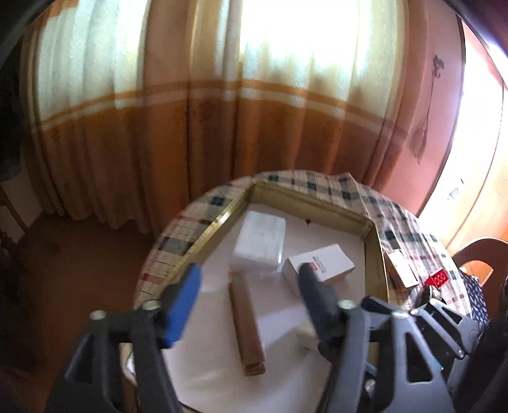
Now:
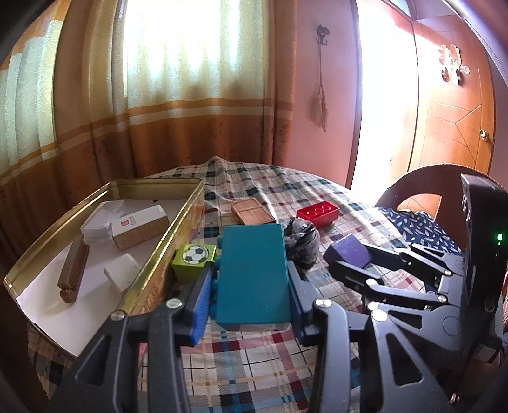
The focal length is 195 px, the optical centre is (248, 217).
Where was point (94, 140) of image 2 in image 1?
[190, 100]
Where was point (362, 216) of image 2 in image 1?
[456, 287]
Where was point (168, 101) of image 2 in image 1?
[292, 85]
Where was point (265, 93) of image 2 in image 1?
[388, 113]
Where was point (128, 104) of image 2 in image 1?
[242, 72]
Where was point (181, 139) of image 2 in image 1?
[296, 131]
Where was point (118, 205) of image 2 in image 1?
[278, 225]
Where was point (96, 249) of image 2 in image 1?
[258, 287]
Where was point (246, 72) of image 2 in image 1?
[373, 83]
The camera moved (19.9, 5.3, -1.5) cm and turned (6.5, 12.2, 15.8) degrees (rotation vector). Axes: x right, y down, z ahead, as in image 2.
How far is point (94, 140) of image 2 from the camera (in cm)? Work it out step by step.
Match in image 1: (190, 100)
Lens distortion: too large to triangulate
Depth by eye ≈ 52.8 cm
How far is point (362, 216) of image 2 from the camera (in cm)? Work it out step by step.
Match in image 1: (456, 287)
Lens distortion: too large to triangulate
Depth by eye ≈ 27.7 cm
